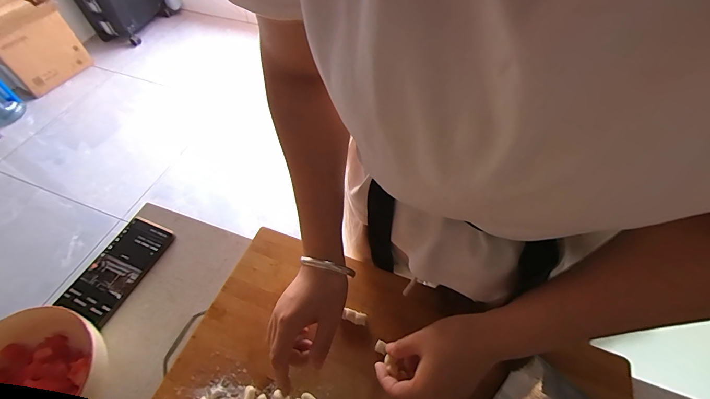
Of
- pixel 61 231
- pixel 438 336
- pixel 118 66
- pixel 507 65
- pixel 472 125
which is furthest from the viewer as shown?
pixel 118 66

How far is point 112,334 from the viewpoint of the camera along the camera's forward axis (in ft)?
1.405

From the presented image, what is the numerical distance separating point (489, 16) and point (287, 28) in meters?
0.179

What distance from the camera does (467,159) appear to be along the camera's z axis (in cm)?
17.9

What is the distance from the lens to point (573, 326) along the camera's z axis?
26.7 centimetres

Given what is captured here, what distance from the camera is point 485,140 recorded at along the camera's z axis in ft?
0.541

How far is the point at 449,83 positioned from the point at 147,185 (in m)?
1.760

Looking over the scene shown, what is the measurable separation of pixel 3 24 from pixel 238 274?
227.8 centimetres

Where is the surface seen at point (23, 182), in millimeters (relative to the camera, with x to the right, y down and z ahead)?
(-1631, -83, 1655)

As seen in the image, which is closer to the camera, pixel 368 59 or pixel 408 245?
pixel 368 59

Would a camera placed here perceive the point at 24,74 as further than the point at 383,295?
Yes

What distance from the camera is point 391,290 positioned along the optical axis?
1.419 ft

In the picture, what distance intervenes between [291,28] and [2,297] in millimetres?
1861

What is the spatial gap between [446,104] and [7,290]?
1.968 meters

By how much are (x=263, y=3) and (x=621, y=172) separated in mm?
225

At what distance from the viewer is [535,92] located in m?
0.133

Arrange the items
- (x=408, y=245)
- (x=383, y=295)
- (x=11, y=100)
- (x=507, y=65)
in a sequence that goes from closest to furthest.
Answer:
(x=507, y=65), (x=408, y=245), (x=383, y=295), (x=11, y=100)

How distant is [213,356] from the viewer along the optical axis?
39.2 centimetres

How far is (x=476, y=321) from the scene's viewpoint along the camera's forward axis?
296 mm

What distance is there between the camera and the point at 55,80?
6.539 feet

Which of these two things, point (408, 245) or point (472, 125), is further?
point (408, 245)

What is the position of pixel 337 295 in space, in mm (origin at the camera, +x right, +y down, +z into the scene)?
(-18, 98, 343)

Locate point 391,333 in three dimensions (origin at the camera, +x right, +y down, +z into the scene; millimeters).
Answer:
(43, 158, 396)
